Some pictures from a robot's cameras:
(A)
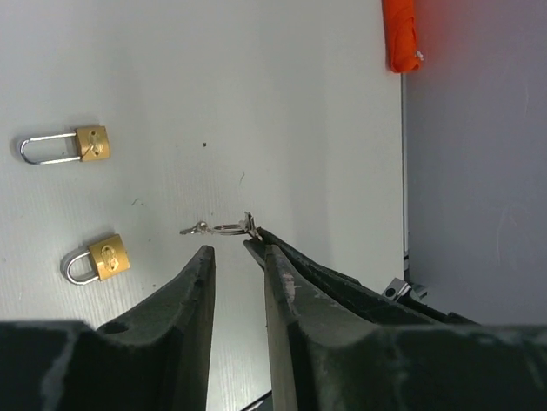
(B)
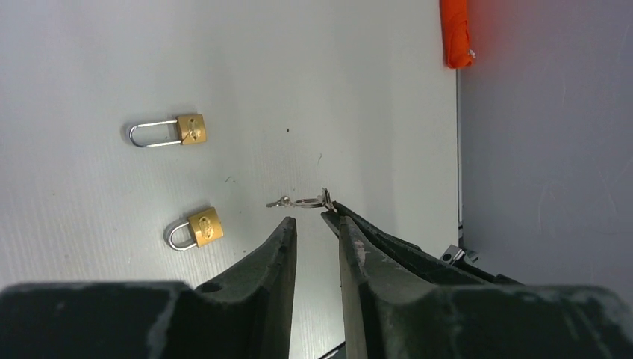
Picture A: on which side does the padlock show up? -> Left.
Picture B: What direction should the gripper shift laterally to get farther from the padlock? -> Right.
